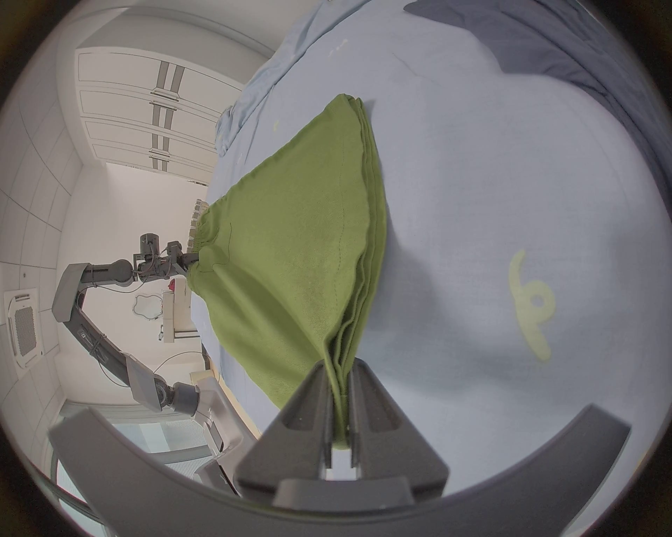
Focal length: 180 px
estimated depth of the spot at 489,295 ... 73 mm
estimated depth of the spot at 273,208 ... 206 mm
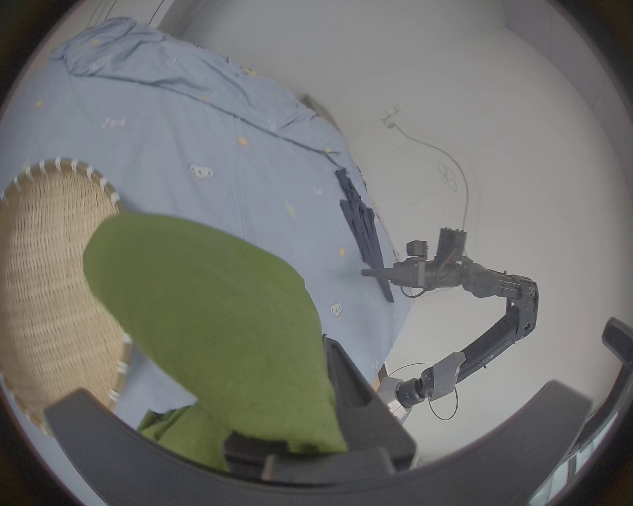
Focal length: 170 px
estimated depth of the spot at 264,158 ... 443 mm
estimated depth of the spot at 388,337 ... 626 mm
